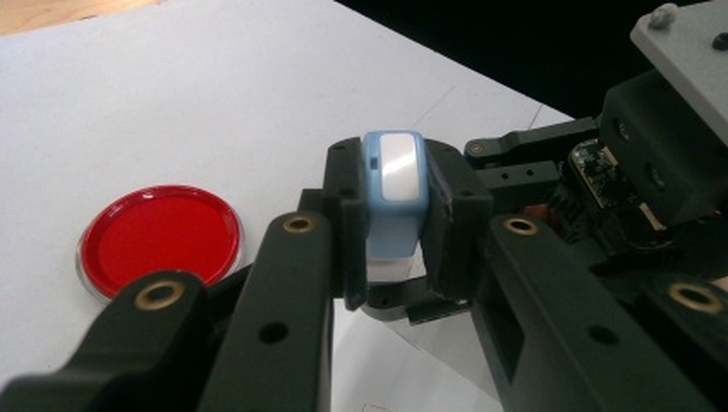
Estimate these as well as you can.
Say the depth of the spot at pixel (388, 337). Tell me briefly.
The spot at pixel (388, 337) lies at roughly 0.205 m from the camera.
From the camera, how far is the spot at pixel (493, 278)? Tell me briefly.
The z-distance from the camera to the spot at pixel (493, 278) is 0.078 m.
what depth is the spot at pixel (433, 105) at
Tell me briefly.
In this image, the depth of the spot at pixel (433, 105) is roughly 0.378 m.
